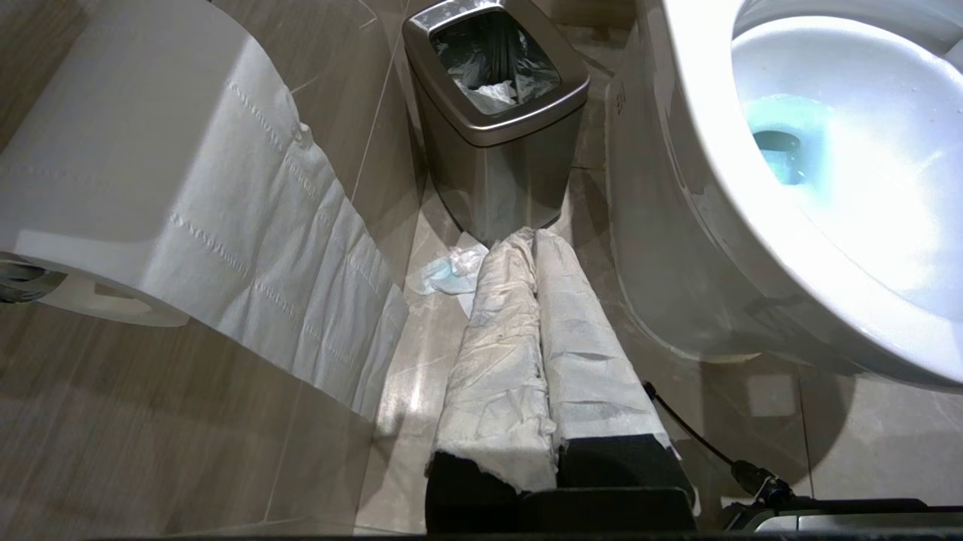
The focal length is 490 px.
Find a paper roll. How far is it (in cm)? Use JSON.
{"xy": [171, 196], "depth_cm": 15.3}
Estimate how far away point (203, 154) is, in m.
0.163
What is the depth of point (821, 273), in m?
0.339
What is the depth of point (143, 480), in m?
0.277
